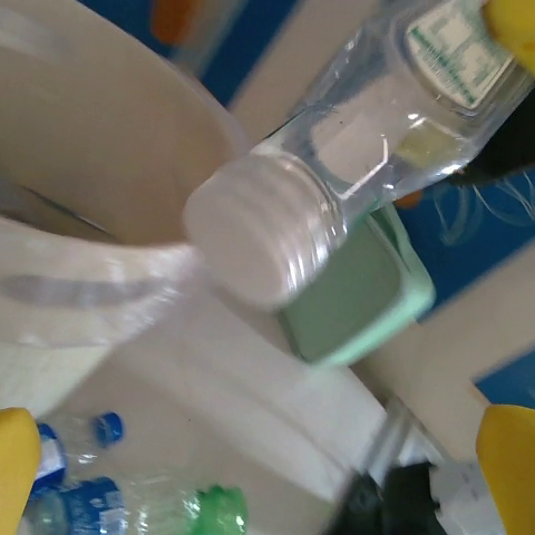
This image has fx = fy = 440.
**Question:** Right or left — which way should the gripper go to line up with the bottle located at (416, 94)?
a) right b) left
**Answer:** a) right

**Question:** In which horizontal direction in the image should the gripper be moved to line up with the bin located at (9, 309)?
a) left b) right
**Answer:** a) left

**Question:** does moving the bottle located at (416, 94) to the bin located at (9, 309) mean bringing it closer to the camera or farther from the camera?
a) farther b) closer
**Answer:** a) farther

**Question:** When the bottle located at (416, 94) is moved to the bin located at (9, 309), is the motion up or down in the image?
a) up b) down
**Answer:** b) down

